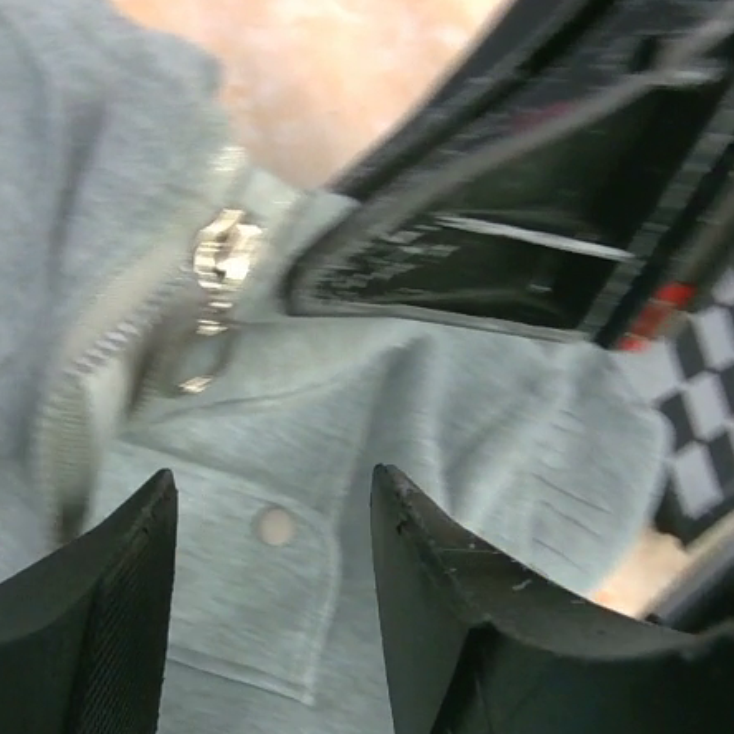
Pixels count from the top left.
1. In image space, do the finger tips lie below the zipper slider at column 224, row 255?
yep
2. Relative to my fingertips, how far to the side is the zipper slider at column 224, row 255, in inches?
left 0.4
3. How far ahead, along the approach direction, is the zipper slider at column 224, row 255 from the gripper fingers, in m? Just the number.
0.023
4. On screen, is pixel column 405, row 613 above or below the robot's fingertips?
below
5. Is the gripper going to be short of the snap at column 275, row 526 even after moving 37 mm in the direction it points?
yep
